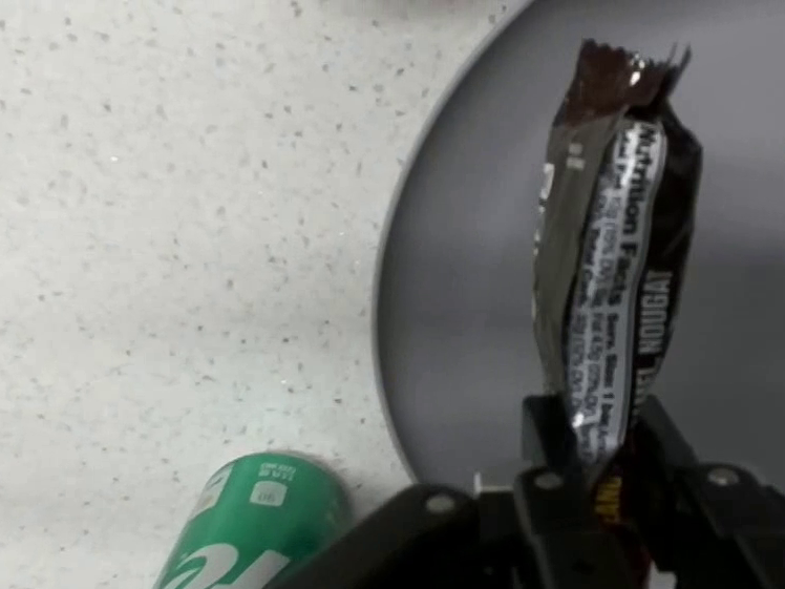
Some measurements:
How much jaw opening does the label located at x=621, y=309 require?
0.02 meters.

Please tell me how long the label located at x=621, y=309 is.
0.06 meters.

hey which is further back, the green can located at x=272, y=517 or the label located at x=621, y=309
The green can.

